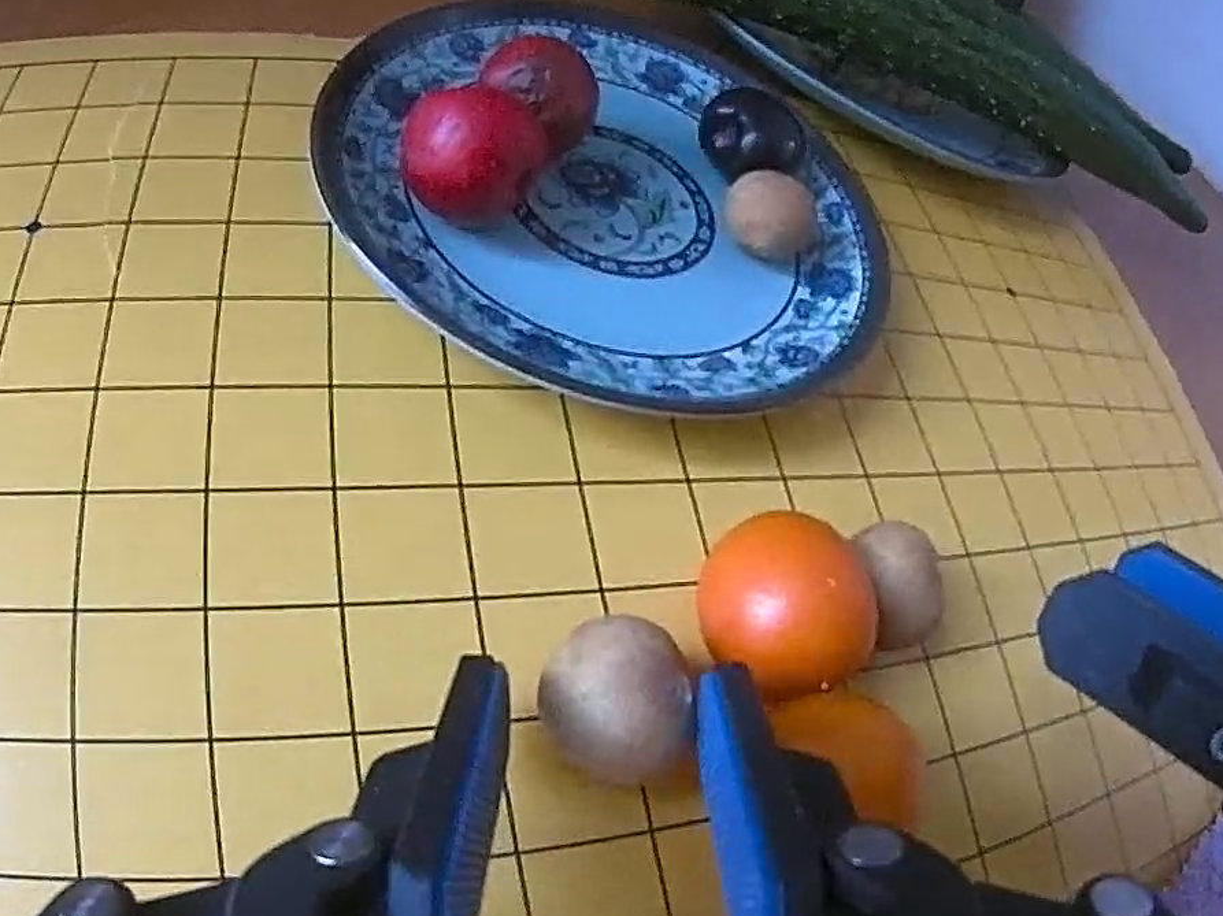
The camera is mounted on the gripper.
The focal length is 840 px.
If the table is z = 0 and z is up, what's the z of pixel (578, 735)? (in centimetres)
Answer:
~1.8 centimeters.
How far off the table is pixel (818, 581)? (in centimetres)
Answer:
~2.9 centimeters.
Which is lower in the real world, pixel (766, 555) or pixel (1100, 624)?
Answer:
Pixel (766, 555).
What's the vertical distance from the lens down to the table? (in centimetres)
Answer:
~13.6 centimeters.
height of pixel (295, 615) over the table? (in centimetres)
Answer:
~0.0 centimeters.
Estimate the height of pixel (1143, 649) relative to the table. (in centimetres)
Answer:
~6.0 centimeters.
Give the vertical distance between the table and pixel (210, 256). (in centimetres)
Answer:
~0.0 centimeters.
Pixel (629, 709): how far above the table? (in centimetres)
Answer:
~2.4 centimeters.
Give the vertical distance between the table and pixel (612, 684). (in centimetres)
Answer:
~2.4 centimeters.
